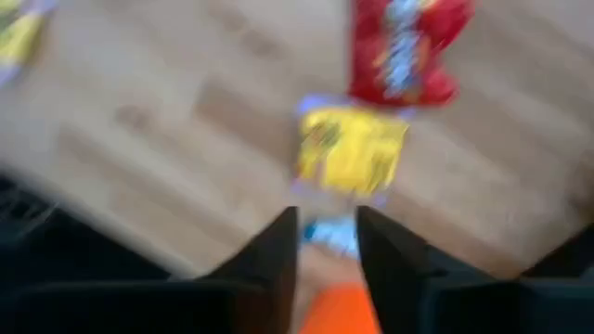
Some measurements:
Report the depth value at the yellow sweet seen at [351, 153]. Roughly 22.9 cm.
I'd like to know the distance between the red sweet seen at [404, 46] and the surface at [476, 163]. Roughly 10.4 cm.
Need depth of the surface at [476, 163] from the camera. Roughly 22.0 cm.
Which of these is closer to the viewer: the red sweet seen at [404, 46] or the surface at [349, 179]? The red sweet seen at [404, 46].
